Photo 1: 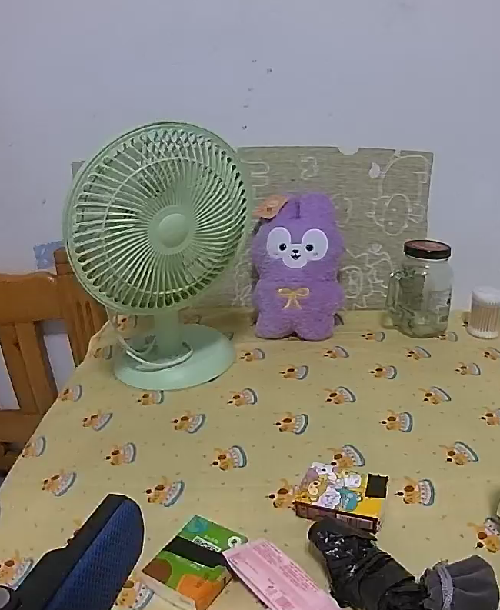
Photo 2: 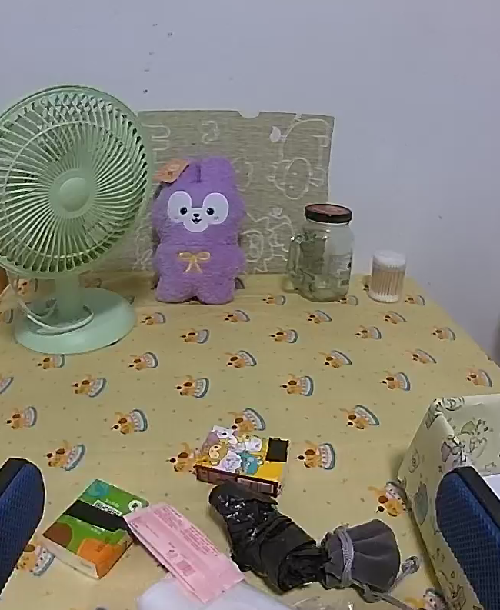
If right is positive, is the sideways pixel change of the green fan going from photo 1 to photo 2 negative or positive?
negative
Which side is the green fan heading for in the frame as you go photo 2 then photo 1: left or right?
right
